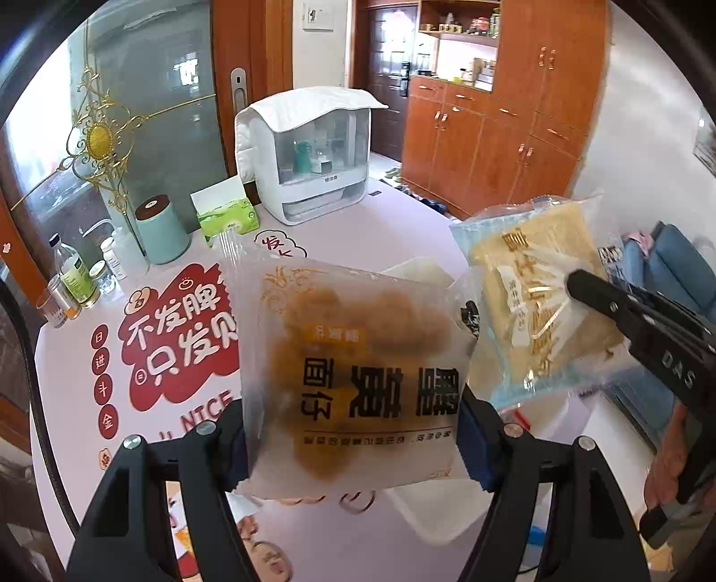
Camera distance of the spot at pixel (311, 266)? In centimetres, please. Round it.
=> 8 centimetres.
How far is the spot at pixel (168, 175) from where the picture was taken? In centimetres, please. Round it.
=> The spot at pixel (168, 175) sits about 50 centimetres away.
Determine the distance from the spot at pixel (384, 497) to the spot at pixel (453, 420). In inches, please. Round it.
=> About 10 inches apart.
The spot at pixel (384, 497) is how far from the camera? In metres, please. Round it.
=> It's about 0.27 metres away.
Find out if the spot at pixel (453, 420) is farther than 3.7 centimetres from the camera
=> Yes.
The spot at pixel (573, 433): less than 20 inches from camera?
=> Yes.
